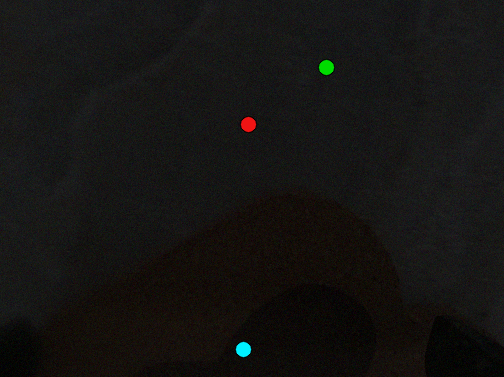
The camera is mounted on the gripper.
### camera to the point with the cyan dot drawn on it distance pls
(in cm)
Roughly 10.6 cm from the viewpoint.

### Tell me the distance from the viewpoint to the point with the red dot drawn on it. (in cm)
It's roughly 10.1 cm from the lens.

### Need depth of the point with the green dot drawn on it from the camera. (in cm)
It's roughly 10.2 cm from the lens.

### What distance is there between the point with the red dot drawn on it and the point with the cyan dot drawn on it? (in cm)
~5.3 cm

